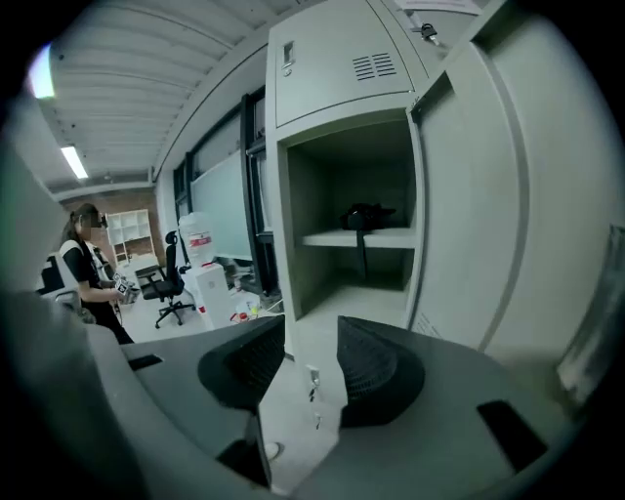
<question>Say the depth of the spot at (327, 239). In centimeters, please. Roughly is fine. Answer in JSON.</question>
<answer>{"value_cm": 32}</answer>
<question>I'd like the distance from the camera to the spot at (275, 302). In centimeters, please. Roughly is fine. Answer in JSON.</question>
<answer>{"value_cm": 132}</answer>
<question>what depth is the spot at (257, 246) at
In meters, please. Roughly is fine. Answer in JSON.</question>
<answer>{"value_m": 1.42}</answer>
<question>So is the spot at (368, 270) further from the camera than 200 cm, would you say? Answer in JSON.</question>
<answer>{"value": false}</answer>
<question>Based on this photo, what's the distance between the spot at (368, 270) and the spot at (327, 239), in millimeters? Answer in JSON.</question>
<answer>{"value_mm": 410}</answer>
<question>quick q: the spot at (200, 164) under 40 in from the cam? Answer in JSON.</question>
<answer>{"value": false}</answer>
